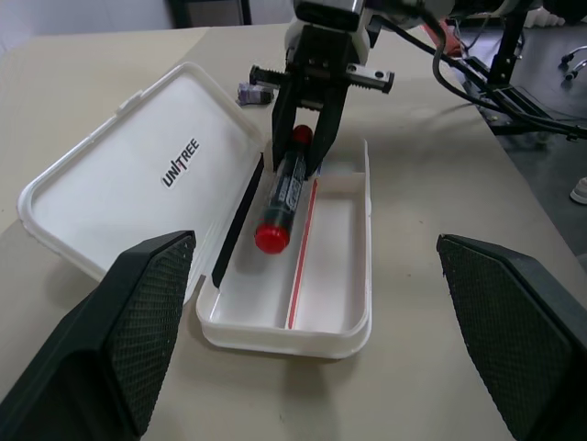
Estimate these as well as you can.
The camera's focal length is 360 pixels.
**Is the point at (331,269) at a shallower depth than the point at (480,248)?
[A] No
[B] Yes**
[A]

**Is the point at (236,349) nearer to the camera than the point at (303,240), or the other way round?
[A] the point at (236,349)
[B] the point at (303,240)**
[A]

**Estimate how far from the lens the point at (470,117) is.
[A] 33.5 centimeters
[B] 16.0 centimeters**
[A]

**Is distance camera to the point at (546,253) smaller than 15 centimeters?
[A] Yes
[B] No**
[B]

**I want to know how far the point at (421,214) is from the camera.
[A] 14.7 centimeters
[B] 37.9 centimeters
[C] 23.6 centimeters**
[C]

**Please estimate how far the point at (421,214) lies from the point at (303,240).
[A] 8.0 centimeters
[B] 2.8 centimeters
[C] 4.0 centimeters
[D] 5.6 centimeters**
[A]

